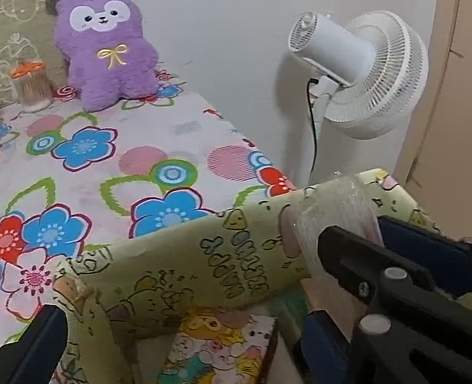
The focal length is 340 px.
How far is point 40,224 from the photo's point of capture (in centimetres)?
28.1

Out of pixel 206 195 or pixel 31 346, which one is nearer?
pixel 31 346

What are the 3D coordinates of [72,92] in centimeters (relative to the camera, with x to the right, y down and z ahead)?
(-26.2, -16.9, 49.8)

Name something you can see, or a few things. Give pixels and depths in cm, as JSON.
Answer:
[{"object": "white standing fan", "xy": [361, 68], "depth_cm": 60.1}, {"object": "yellow-green fabric bin", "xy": [178, 251], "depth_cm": 15.5}, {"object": "cartoon-printed pack", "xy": [211, 368], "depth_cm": 14.3}, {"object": "purple plush", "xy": [106, 47], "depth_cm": 41.9}]

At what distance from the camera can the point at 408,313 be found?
7.2 cm

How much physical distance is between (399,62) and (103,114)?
0.504m

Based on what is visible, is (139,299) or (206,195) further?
(206,195)

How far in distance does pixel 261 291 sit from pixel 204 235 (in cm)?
6.8

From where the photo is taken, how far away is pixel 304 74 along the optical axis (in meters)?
0.807

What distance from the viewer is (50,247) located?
261 mm

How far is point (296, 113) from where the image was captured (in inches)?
34.28

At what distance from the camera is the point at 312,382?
0.167 meters

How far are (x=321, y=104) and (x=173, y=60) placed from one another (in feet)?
1.010

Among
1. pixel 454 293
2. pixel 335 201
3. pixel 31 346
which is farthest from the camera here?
pixel 335 201

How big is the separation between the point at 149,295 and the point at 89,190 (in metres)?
0.193

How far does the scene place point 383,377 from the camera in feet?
0.178

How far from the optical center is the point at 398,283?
82mm

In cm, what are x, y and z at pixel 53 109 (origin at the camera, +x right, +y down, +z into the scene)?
(-27.2, -13.2, 45.4)
